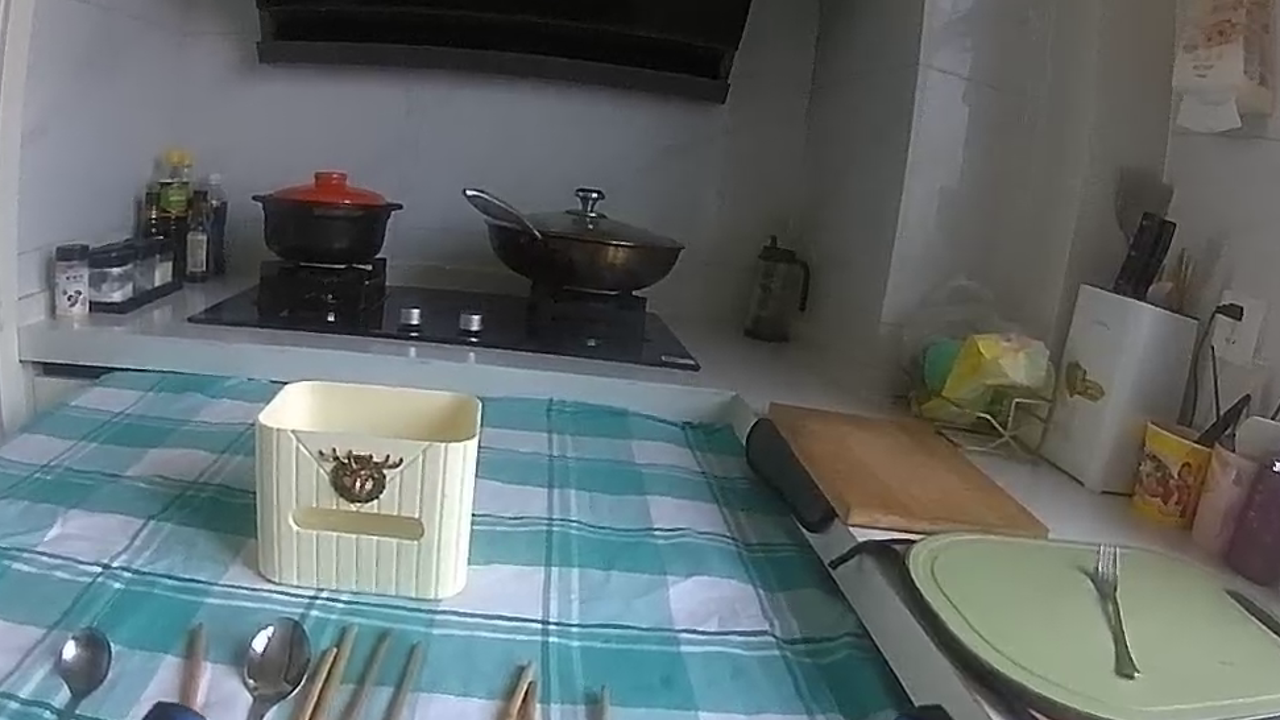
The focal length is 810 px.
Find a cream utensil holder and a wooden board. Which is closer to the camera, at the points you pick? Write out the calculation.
Cream utensil holder: pixel (364, 474), depth ≈ 55.4 cm
Wooden board: pixel (891, 474), depth ≈ 74.2 cm
Compare the depths: 55.4 < 74.2
Closer to the camera: cream utensil holder
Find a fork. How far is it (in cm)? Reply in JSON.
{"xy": [1104, 575], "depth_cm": 56.3}
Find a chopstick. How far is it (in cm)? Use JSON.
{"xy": [510, 706], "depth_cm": 48.2}
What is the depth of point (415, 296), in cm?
141.5
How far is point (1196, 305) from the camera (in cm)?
78.9
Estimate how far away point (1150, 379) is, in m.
0.794
